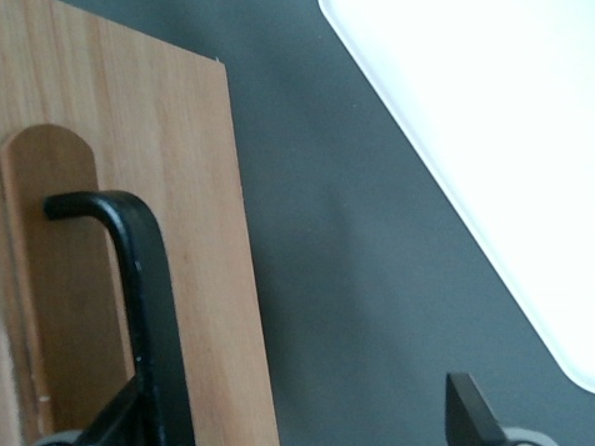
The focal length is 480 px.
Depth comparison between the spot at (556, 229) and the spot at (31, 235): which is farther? The spot at (556, 229).
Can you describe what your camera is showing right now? I see a light wooden object with a black handle on the left, a bright white object with rounded corners on the right, and a dark grey surface between them, with parts of my gripper at the bottom edge.
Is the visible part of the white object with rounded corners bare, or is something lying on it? It's bare
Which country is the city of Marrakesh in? Marrakesh is in Morocco.
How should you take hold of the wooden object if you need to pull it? Grip it firmly by its black handle
